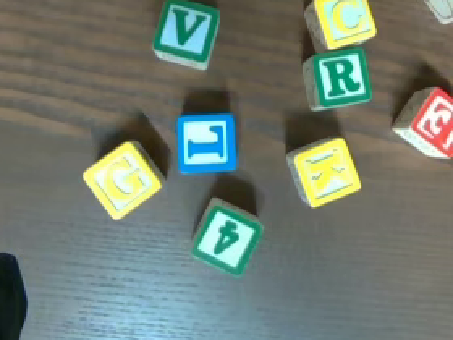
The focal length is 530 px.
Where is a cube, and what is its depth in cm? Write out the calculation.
Pixel: (122, 177)
Edges: (99, 198), (149, 160)
Span in the image = sqrt((149 - 99)^2 + (198 - 160)^2) = 63 px
Real span ≈ 3.2 cm
Distance from the camera = focal length * real span / span in the image = 530 * 3.2 / 63 = 26.9 cm
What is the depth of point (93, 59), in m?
0.302
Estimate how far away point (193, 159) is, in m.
0.276
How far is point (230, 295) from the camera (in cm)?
30.3
